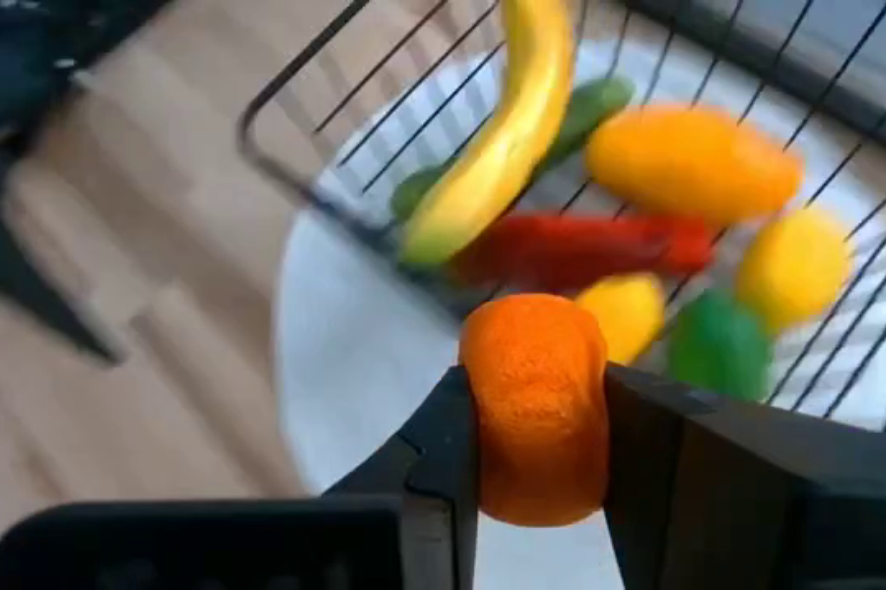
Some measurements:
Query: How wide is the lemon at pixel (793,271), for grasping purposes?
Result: The span of the lemon at pixel (793,271) from edge to edge is 6.5 cm.
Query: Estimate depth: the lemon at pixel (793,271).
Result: The distance between the lens and the lemon at pixel (793,271) is 26.6 cm.
